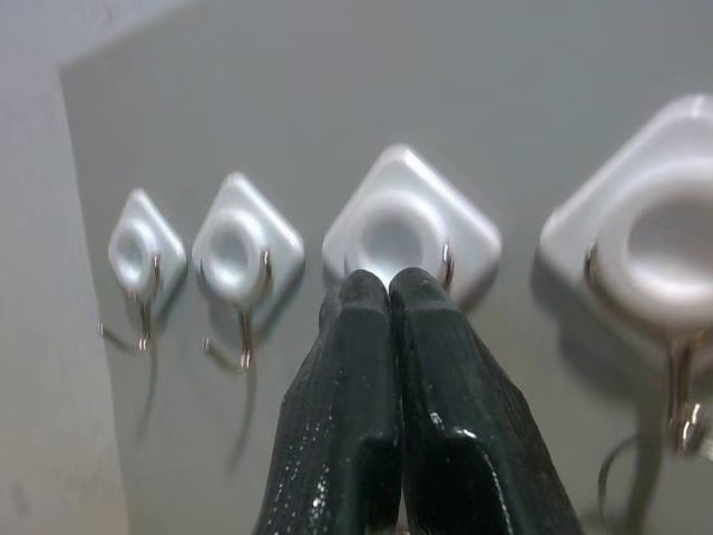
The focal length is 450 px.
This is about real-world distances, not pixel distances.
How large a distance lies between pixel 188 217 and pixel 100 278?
82 millimetres

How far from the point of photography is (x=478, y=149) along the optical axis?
114 mm

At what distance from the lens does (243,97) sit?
15.8 centimetres

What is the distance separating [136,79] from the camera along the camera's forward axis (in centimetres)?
19.1

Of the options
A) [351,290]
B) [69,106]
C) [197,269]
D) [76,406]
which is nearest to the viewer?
[351,290]

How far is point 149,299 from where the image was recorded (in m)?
0.203

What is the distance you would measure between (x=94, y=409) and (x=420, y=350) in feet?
0.819

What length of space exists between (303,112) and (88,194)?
142 millimetres

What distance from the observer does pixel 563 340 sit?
10.9cm

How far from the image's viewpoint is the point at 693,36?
8.9cm

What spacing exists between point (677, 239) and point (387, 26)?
0.088 meters

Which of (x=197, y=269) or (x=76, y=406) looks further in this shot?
(x=76, y=406)

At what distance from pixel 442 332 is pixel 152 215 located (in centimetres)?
15.5

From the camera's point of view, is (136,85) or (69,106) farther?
(69,106)

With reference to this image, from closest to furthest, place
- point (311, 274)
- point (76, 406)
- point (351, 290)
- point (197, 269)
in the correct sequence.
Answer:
point (351, 290)
point (311, 274)
point (197, 269)
point (76, 406)

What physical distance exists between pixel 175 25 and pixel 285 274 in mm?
105

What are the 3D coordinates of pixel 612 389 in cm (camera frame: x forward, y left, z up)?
(10.4, -6.0, -3.0)

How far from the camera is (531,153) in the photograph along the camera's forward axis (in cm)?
10.8

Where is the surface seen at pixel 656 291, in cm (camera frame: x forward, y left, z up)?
(9.1, -6.1, -0.7)

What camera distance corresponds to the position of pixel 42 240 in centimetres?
26.4

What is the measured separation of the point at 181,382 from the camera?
0.200 meters

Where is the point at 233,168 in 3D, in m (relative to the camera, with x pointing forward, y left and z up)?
(0.164, 0.043, 0.032)
